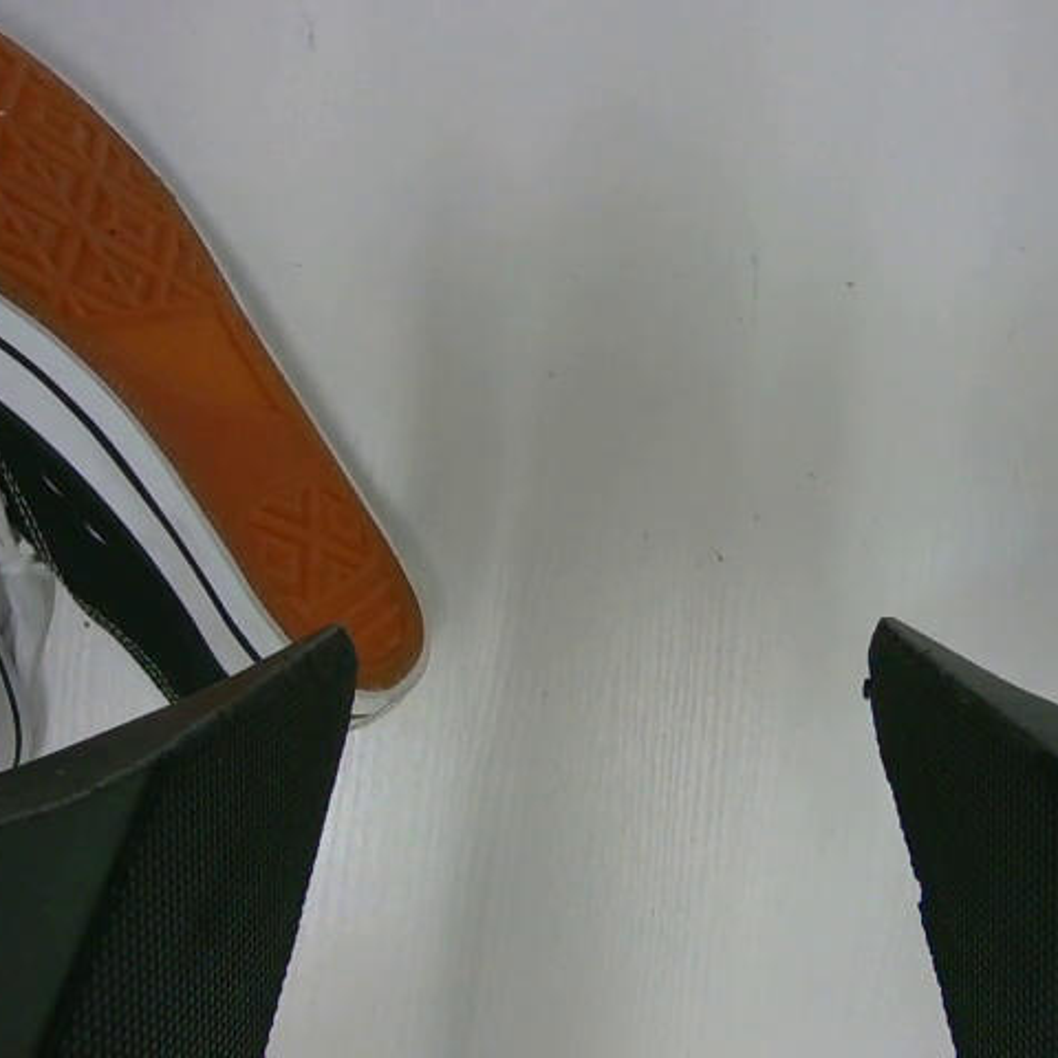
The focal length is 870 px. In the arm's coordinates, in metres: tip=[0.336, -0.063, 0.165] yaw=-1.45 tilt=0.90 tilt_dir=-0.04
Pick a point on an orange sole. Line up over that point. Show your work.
Orange sole: pixel (20, 186)
Spot straight below the gripper: (523, 588)
Offset right in the picture ≈ -0.135 m
Offset up in the picture ≈ 0.110 m
Picture right, in the arm's axes = (cos(yaw), sin(yaw)) = (cos(-1.45), sin(-1.45)) = (0.121, -0.993)
Picture up, in the arm's axes = (-sin(yaw), cos(yaw)) = (0.993, 0.121)
Move = offset right × picture right + offset up × picture up = -0.135 × (0.121, -0.993) + 0.110 × (0.993, 0.121) = (0.093, 0.147) m
Target = tip + move = (0.336, -0.063) + (0.093, 0.147) = (0.429, 0.084) m
Distance to move = √(0.093² + 0.147²) = 0.174 m
Already lined up (within 0.02 m)? 0.174 ≥ 0.02, so no
